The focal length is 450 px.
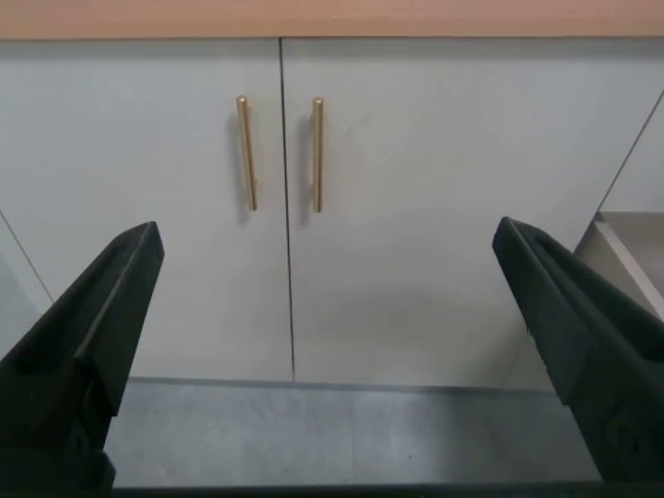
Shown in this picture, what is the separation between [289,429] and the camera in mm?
922

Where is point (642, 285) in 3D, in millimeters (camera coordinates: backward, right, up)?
(-566, 372, -44)

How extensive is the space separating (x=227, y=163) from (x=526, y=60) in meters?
0.338

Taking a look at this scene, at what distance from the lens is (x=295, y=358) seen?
829 mm

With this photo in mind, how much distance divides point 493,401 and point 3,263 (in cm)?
97.4

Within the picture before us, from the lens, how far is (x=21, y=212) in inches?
22.82

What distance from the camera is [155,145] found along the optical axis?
514mm

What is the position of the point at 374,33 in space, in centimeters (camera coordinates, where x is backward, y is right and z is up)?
(-42.7, 3.8, 20.3)

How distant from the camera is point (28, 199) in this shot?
1.855 feet

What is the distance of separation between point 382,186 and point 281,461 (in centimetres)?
61.1

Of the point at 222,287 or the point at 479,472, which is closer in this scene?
the point at 222,287

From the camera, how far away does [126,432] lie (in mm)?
886

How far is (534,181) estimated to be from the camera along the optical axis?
22.41 inches

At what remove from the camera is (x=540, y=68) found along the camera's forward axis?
1.538ft

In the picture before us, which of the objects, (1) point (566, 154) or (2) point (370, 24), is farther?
(1) point (566, 154)

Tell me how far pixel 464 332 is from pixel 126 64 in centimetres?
63.9

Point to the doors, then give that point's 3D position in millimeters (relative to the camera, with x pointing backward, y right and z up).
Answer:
[270,263], at (-652, -93, -21)

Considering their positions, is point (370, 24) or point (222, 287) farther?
point (222, 287)
